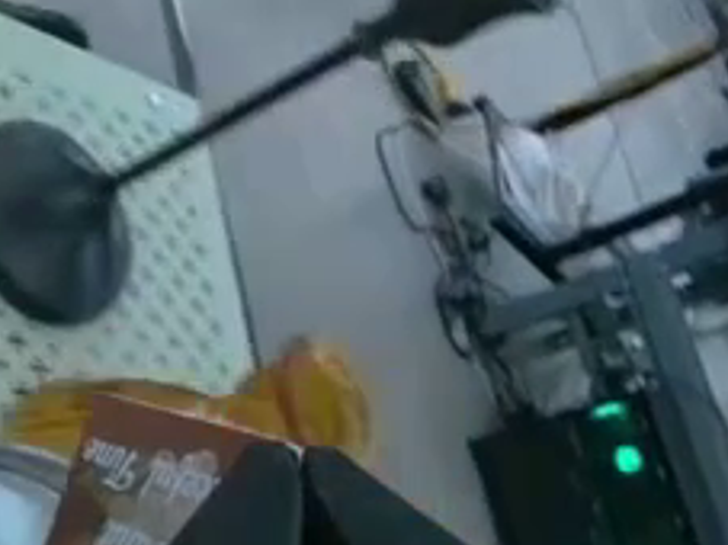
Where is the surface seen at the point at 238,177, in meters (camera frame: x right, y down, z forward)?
(-0.305, -0.226, 2.497)

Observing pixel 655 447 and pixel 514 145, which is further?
pixel 514 145

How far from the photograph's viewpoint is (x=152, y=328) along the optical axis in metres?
0.357

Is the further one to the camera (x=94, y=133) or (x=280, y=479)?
(x=94, y=133)

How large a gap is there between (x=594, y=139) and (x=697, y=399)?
5.044 feet

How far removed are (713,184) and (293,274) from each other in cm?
158.6

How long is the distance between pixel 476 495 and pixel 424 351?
0.411m

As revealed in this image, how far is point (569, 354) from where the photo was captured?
3.169 m

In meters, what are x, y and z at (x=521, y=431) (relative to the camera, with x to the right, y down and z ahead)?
(0.403, 0.422, 2.839)

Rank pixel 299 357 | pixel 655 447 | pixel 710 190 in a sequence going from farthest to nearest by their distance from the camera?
pixel 710 190
pixel 655 447
pixel 299 357

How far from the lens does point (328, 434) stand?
0.260 m

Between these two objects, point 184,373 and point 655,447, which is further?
point 655,447

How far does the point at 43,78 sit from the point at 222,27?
249.0cm

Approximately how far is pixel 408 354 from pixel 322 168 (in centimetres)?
55.3

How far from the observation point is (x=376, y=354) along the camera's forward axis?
2.705 metres

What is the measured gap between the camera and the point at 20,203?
0.999 ft

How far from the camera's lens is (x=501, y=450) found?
2848 millimetres

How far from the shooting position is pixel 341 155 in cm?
296.7

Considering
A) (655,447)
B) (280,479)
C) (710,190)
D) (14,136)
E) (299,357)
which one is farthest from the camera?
(710,190)

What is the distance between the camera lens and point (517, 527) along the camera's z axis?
2.795m

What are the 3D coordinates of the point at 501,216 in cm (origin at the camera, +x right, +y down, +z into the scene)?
(44.5, -18.5, 361.9)

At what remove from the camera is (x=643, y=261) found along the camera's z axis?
310.4 cm

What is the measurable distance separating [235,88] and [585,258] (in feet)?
4.724
